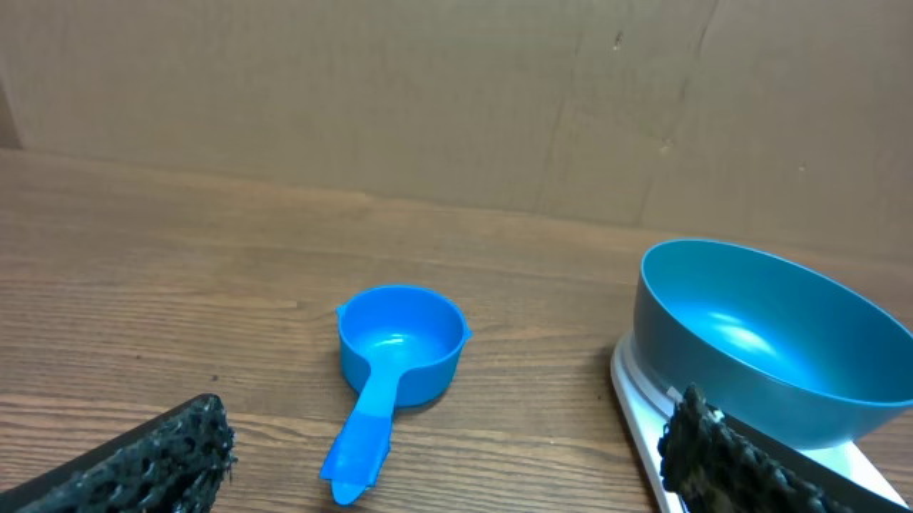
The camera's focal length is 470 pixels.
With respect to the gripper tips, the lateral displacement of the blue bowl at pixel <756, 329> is nine inches to the right.
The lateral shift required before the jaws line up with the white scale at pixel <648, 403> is five inches to the right.
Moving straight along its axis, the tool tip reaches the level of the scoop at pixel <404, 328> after nine inches.
